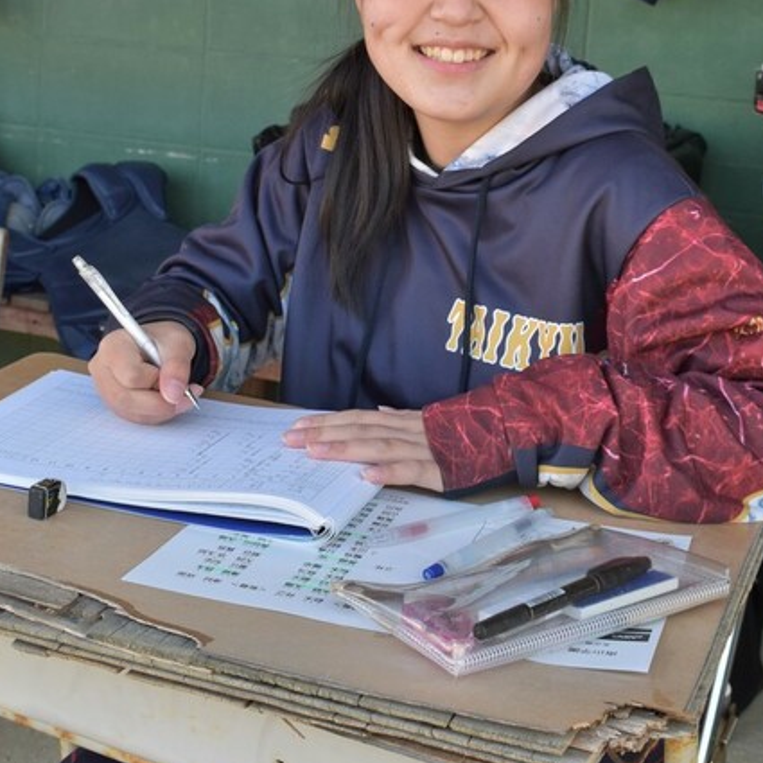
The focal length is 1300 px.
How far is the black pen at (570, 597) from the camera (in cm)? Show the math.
Edges: (473, 633), (648, 560)
Actual span parallel to the image plane: about 14.2 cm
Span in the image = sqrt((648 - 473)^2 + (633 - 560)^2) = 190 px
Distance from the camera = focal length * actual span / span in the image = 1300 * 14.2 / 190 = 97.2 cm
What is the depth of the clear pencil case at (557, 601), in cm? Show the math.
Edges: (337, 591), (728, 577)
Actual span parallel to the image plane: about 29.6 cm
Span in the image = sqrt((728 - 337)^2 + (591 - 577)^2) = 391 px
Distance from the camera = focal length * actual span / span in the image = 1300 * 29.6 / 391 = 98.4 cm
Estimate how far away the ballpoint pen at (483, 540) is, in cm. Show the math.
Edges: (427, 581), (538, 500)
Actual span parallel to the image plane: about 11.5 cm
Span in the image = sqrt((538 - 427)^2 + (581 - 500)^2) = 137 px
Distance from the camera = focal length * actual span / span in the image = 1300 * 11.5 / 137 = 109.1 cm
